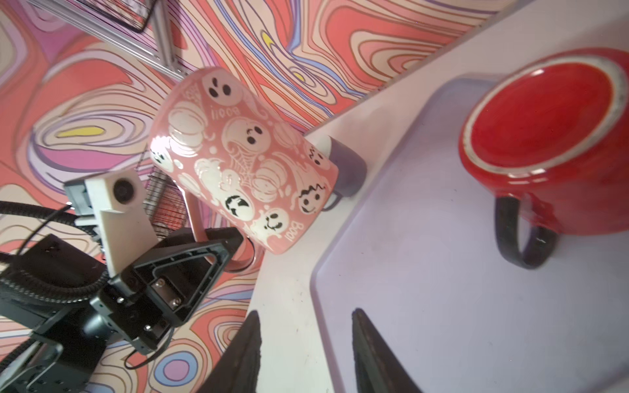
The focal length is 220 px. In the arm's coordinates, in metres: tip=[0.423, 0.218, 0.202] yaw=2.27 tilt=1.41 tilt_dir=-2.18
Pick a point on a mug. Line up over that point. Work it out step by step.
Mug: pixel (239, 160)
Where the gripper would land: (509, 366)
Gap right in the image ~ -0.008 m
Gap up in the image ~ 0.089 m
Image right, in the arm's axes = (cos(yaw), sin(yaw)) = (cos(2.27), sin(2.27)) = (-0.644, 0.765)
Image up, in the arm's axes = (-sin(yaw), cos(yaw)) = (-0.765, -0.644)
Move = gap right * image right + gap up * image up = -0.008 * (-0.644, 0.765) + 0.089 * (-0.765, -0.644) = (-0.063, -0.063) m
Goal = tip + move = (0.423, 0.218) + (-0.063, -0.063) = (0.360, 0.155) m
Distance to move = sqrt((-0.063)**2 + (-0.063)**2) = 0.089 m
Lined up to begin with (within 0.02 m)? 0.089 >= 0.02, so no
